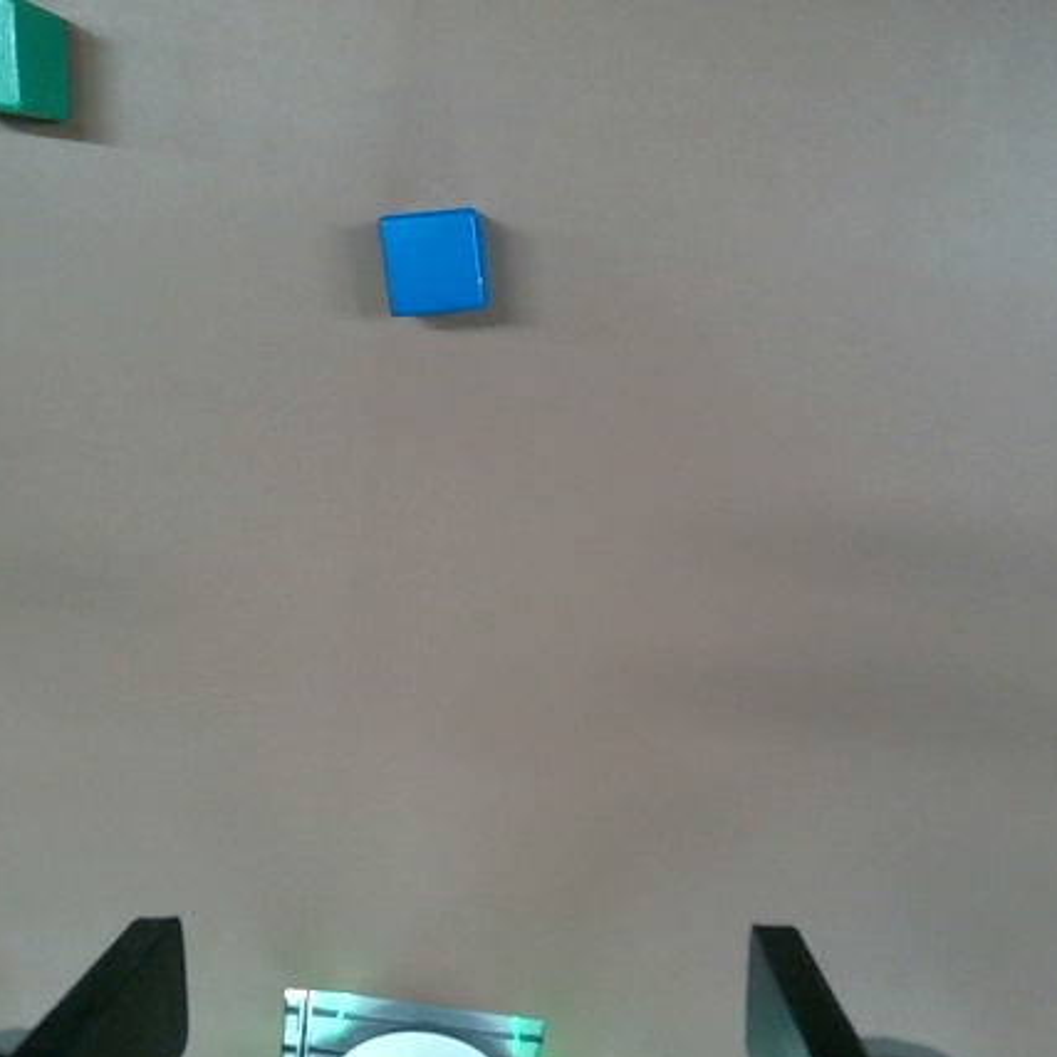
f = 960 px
How wide does the hand have to open to take the blue cube?
A: 5.3 cm B: 10.6 cm C: 2.6 cm
Answer:
A
